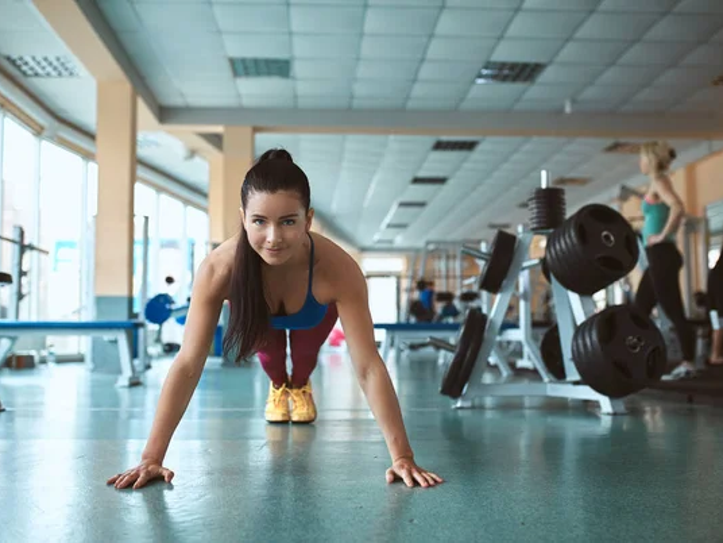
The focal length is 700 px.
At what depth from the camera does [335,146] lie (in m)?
8.28

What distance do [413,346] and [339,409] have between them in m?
5.06

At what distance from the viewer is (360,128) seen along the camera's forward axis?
724 centimetres

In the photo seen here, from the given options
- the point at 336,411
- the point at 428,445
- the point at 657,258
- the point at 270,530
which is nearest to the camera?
the point at 270,530

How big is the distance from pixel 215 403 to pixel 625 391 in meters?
1.74

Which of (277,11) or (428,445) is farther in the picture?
(277,11)

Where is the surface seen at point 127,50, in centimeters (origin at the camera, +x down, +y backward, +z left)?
(-175, -551, 186)

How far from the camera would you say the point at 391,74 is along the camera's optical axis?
19.9 ft

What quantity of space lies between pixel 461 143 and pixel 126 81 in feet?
12.9

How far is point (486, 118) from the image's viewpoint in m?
7.23

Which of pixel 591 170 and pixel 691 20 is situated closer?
pixel 691 20

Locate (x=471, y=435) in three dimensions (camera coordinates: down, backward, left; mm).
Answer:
(518, -2213, -347)

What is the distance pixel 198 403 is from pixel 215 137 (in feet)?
17.9

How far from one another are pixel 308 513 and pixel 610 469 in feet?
2.67

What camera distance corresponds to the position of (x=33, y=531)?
113 cm

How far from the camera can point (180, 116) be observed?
704 cm

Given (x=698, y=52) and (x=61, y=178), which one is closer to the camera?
(x=698, y=52)

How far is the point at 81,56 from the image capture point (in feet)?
17.0

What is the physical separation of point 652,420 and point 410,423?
0.89 meters

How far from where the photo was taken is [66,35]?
189 inches

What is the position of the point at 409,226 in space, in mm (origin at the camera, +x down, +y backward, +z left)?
(-953, -14751, -1008)

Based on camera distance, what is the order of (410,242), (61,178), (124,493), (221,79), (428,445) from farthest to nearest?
(410,242), (61,178), (221,79), (428,445), (124,493)

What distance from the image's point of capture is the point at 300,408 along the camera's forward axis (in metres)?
2.45
